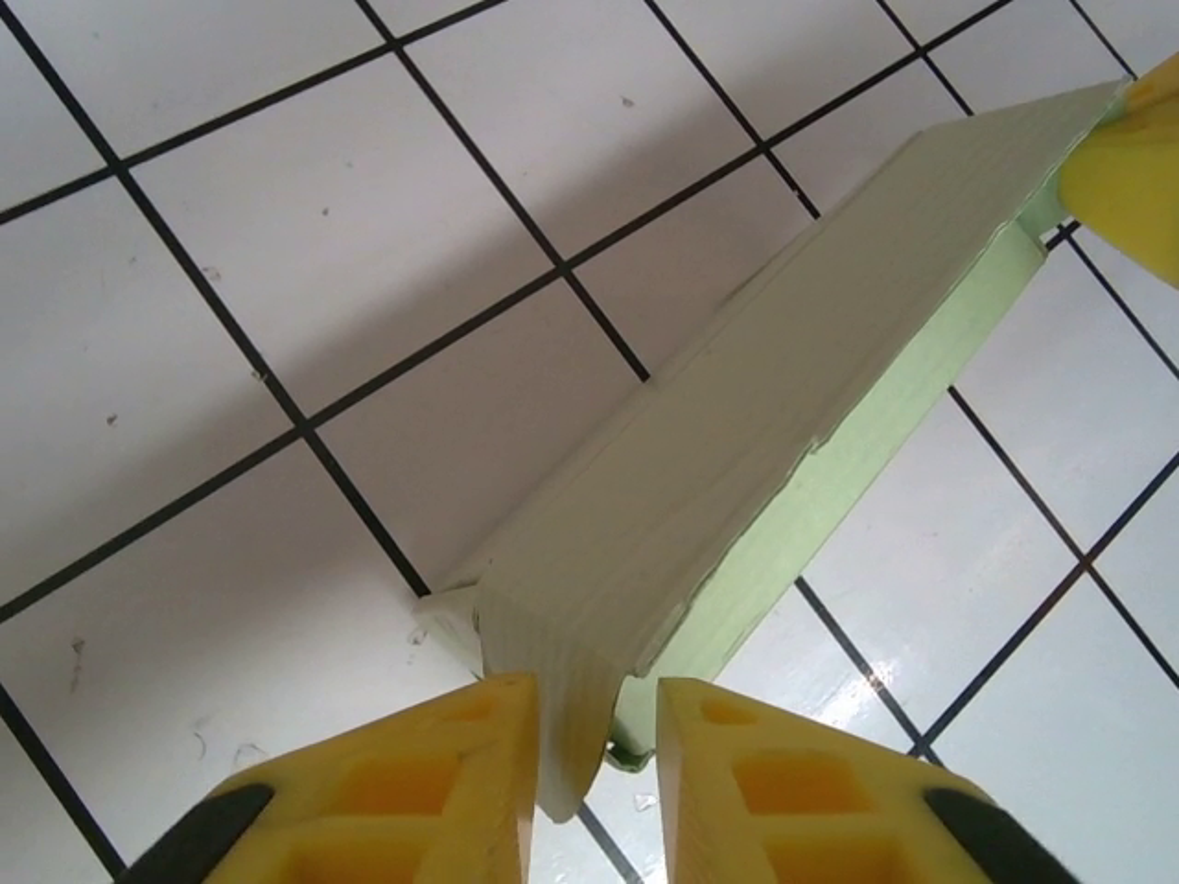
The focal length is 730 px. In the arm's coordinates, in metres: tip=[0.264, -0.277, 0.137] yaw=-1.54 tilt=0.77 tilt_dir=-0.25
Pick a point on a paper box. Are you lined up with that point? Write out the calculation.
Paper box: pixel (649, 590)
Spot straight below the gripper: (480, 675)
Gap right in the picture ≈ 0.005 m
Gap up in the picture ≈ 0.015 m
Picture right, in the arm's axes = (cos(yaw), sin(yaw)) = (cos(-1.54), sin(-1.54)) = (0.031, -1.000)
Picture up, in the arm's axes = (-sin(yaw), cos(yaw)) = (1.000, 0.031)
Move = gap right × picture right + gap up × picture up = 0.005 × (0.031, -1.000) + 0.015 × (1.000, 0.031) = (0.015, -0.005) m
Target = tip + move = (0.264, -0.277) + (0.015, -0.005) = (0.279, -0.282) m
Length of the move = √(0.015² + (-0.005)²) = 0.016 m
Lined up (within 0.02 m)? 0.016 < 0.02, so yes
